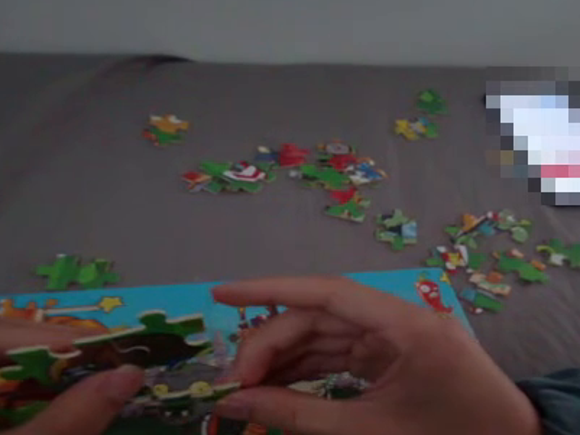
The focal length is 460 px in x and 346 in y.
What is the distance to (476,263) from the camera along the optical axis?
30.0 centimetres

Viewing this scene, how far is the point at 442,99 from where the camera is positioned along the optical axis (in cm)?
42.9

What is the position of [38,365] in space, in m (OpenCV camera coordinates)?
(-0.076, 0.060, 0.137)

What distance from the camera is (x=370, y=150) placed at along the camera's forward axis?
0.367m

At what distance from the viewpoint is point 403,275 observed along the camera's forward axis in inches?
11.23

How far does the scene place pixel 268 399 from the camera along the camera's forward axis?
15.2 centimetres

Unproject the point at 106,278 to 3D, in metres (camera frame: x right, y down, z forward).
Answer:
(-0.102, 0.046, 0.263)

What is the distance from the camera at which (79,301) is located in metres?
0.247

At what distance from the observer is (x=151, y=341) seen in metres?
0.142

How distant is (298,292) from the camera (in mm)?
152

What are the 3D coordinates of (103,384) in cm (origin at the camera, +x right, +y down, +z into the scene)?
(-5.8, 6.9, 13.7)

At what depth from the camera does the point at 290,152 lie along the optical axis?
353 mm
